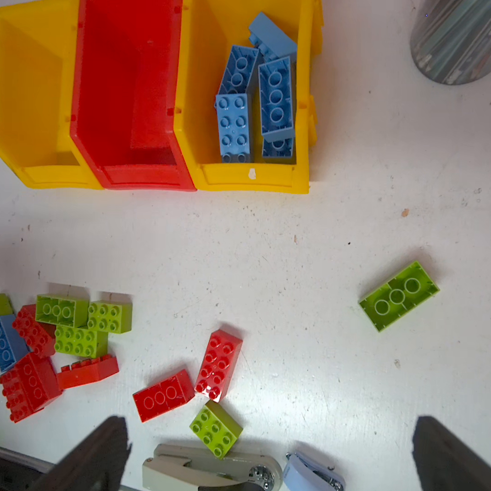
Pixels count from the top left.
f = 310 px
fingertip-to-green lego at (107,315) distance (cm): 33.5
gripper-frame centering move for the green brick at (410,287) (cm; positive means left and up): (-13.4, -6.4)
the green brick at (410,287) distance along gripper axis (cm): 18.0
